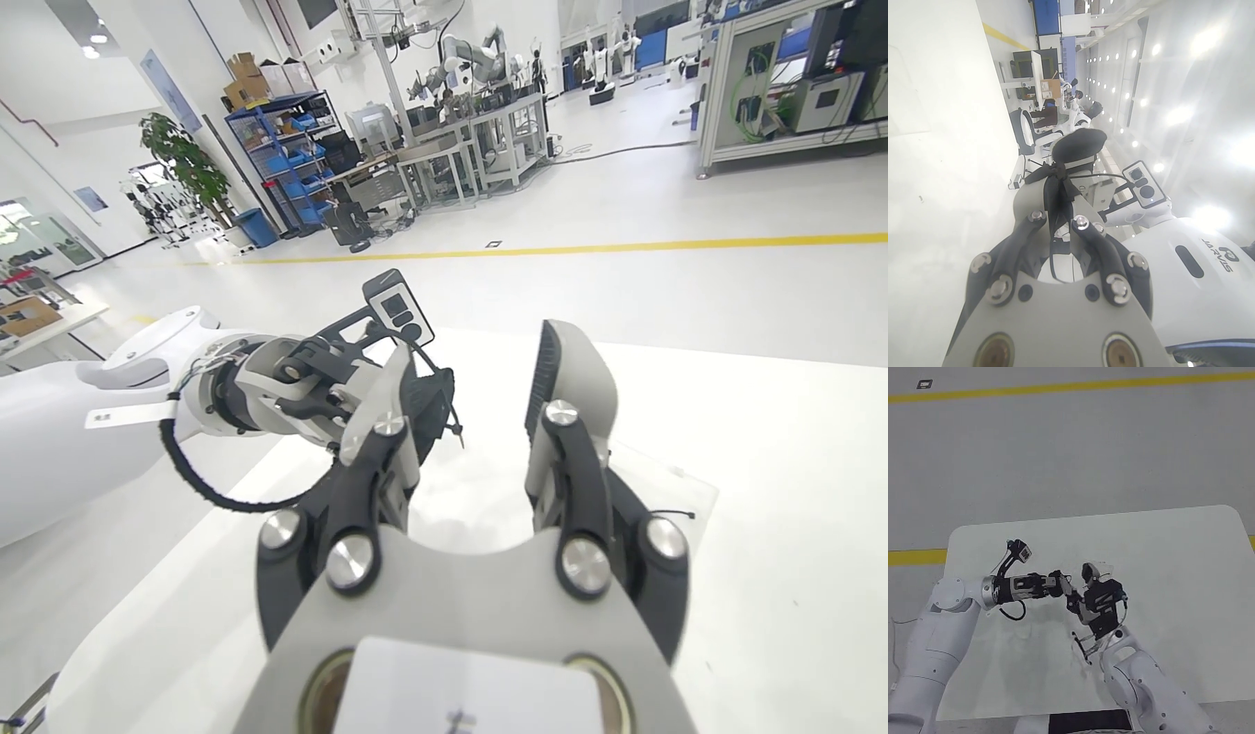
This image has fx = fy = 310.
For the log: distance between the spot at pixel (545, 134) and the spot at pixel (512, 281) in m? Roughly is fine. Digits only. 2.9
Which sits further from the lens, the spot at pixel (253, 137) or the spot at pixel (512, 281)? spot at pixel (253, 137)
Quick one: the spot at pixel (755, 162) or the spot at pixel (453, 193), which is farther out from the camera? spot at pixel (453, 193)
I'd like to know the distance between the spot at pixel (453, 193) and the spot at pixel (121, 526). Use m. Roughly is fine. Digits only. 4.0
